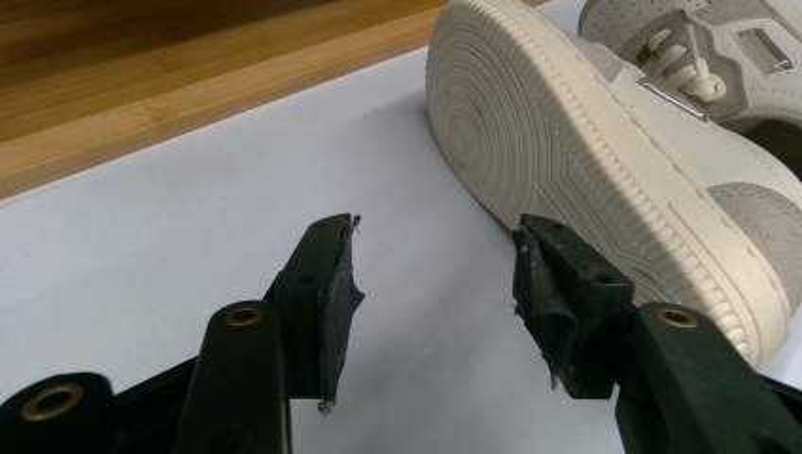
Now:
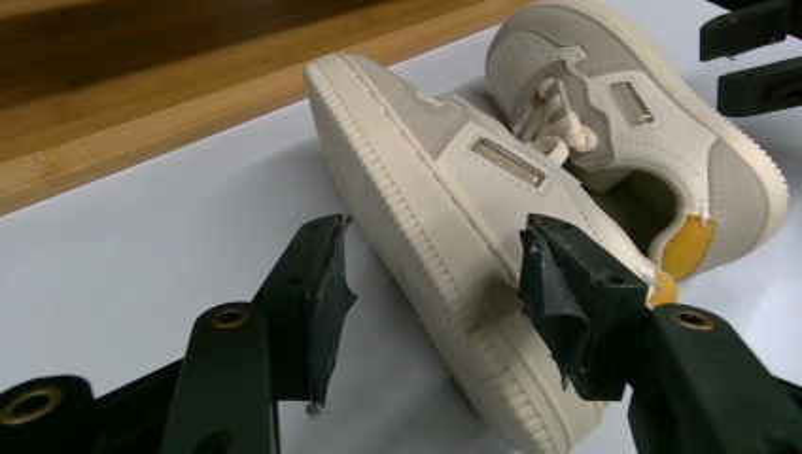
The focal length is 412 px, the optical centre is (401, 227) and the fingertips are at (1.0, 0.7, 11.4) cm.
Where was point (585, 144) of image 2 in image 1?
[713, 93]
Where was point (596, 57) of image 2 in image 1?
[719, 5]
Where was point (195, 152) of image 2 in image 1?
[294, 104]
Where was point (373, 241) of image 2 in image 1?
[484, 192]
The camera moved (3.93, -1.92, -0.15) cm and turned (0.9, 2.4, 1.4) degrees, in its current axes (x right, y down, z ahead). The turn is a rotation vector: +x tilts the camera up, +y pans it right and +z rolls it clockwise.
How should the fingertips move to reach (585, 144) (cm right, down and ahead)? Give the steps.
Match in image 1: (713, 93)
Lens distortion: small
With the camera's turn undone = (713, 93) rotated by (-0.9, -2.4, -1.4) degrees = (682, 97)
Disparity in x = 682 - 585 = 97 px
Pixels from centre = 682 - 401 = 281 px
Depth = (focal length * move right - pixels from centre * move ahead) / disparity = (412 * 3.93 - 281 * (-0.15)) / 97 = (1619.16 - (-42.15)) / 97 = 1661.31 / 97 = 17.1 cm
Right of the camera = (x - centre x) * depth / focal length = (585 - 401) * 17.1 / 412 = 7.6 cm
Down from the camera = (y - centre y) * depth / focal length = (144 - 227) * 17.1 / 412 = -3.4 cm
From the fingertips = (right, down, depth) - fingertips = (7.6, -3.4, 17.1) - (1.0, 0.7, 11.4) = (6.6, -4.1, 5.7) cm
Between the fingers? no
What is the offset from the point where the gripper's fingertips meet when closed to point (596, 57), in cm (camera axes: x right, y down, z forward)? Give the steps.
Match in image 1: (719, 5)
Lens distortion: small
With the camera's turn undone = (719, 5) rotated by (-0.9, -2.4, -1.4) degrees = (685, 13)
Disparity in x = 685 - 596 = 89 px
Pixels from centre = 685 - 401 = 284 px
Depth = (focal length * move right - pixels from centre * move ahead) / disparity = (412 * 3.93 - 284 * (-0.15)) / 89 = (1619.16 - (-42.6)) / 89 = 1661.76 / 89 = 18.7 cm
Right of the camera: about 9.0 cm
Down from the camera: about -7.8 cm
From the fingertips = (right, down, depth) - fingertips = (9.0, -7.8, 18.7) - (1.0, 0.7, 11.4) = (8.0, -8.5, 7.3) cm
Between the fingers? no
